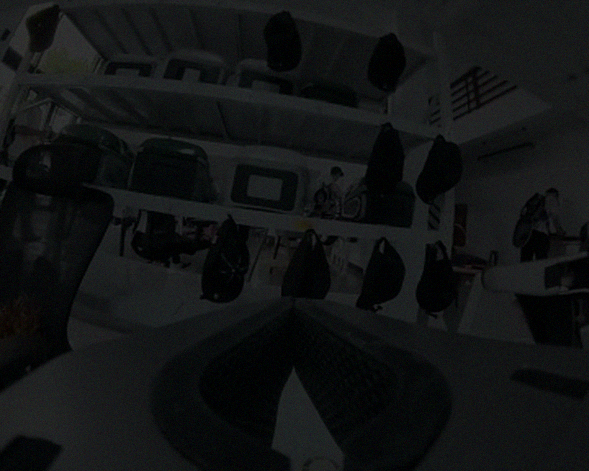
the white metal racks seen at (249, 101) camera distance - 74cm
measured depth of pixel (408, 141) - 95cm
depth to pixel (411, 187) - 110cm
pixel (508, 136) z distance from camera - 320cm
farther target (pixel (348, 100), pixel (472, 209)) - pixel (472, 209)
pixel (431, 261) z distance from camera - 87cm
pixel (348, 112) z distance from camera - 79cm
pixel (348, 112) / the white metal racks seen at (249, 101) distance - 35cm
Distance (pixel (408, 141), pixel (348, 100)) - 32cm
